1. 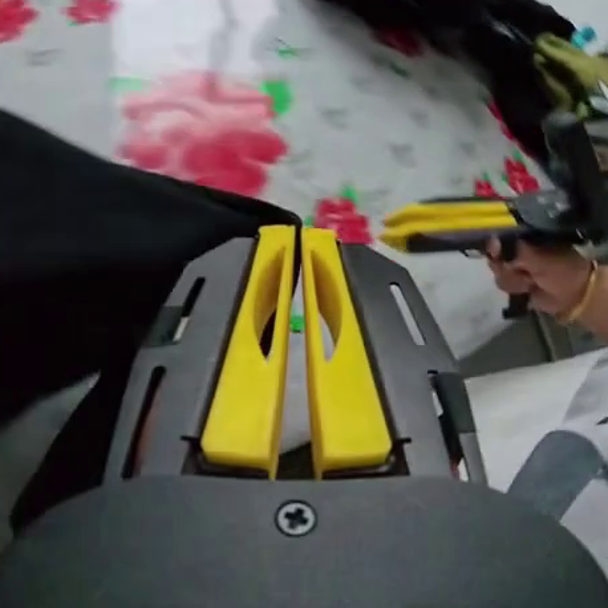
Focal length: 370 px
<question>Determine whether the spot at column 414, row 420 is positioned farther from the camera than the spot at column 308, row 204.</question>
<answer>No</answer>
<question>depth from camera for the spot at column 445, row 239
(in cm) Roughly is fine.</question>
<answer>About 26 cm</answer>
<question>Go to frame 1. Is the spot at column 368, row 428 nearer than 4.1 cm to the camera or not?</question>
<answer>No</answer>
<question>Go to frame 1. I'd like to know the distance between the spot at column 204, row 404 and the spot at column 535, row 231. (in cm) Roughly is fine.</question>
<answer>About 29 cm</answer>
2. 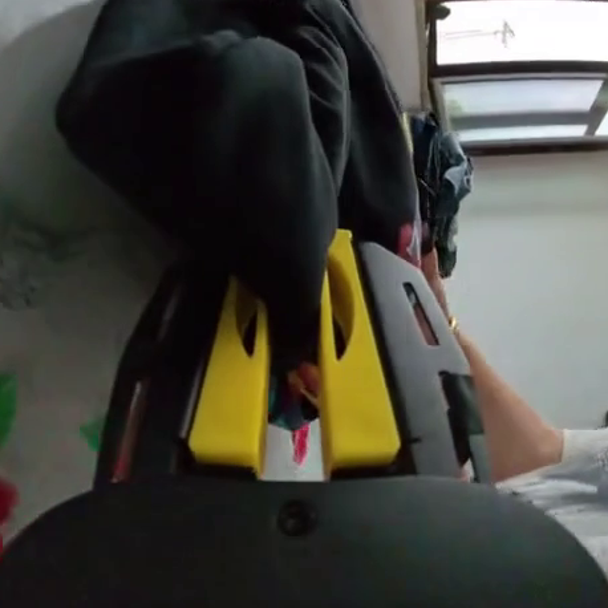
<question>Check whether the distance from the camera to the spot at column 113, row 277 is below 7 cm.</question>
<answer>No</answer>
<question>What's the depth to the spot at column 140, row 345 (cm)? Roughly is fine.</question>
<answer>About 8 cm</answer>
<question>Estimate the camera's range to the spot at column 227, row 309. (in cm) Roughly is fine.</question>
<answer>About 9 cm</answer>
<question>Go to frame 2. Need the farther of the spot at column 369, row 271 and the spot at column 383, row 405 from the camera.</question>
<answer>The spot at column 369, row 271</answer>
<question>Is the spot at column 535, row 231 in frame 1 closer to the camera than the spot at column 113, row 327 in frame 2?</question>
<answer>No</answer>
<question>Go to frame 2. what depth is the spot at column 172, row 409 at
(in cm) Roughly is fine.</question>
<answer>About 7 cm</answer>
